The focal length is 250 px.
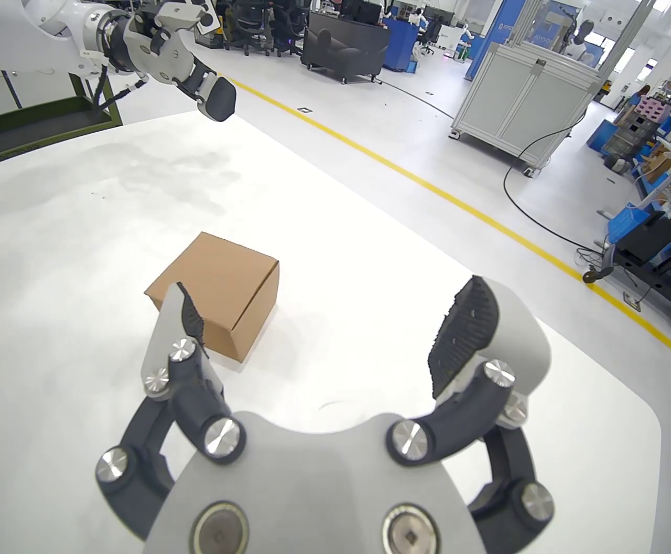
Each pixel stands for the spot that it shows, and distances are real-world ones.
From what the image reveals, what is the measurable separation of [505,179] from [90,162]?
2788 mm

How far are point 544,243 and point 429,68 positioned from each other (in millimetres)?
5567

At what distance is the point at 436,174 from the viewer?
199.5cm

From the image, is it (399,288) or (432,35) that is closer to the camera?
(399,288)

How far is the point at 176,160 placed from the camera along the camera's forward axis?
17.74 inches

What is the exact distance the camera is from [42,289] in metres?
0.269

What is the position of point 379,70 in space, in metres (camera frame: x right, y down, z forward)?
(0.855, -3.041, 3.676)

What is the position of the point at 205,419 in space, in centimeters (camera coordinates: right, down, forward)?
(-3.1, 4.0, 6.5)

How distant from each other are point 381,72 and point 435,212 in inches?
163.57

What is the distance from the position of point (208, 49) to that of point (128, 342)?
4.978 meters

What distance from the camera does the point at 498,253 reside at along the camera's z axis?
1.459 metres

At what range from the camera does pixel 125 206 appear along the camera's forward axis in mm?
366

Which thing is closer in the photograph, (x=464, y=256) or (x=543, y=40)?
(x=464, y=256)

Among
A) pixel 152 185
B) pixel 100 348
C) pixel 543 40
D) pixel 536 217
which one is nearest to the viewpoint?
pixel 100 348

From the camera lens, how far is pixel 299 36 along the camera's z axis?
3.677 metres

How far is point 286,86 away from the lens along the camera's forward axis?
2.885m

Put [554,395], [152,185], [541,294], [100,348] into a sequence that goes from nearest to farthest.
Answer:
[100,348], [554,395], [152,185], [541,294]

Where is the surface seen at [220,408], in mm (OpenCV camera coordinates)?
(-29, 39, 69)

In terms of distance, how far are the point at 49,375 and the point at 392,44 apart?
5.941 meters

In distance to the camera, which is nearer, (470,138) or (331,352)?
(331,352)

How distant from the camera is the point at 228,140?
1.701ft

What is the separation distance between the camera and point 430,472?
2.06 inches

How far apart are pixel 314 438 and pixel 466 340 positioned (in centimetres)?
5.7
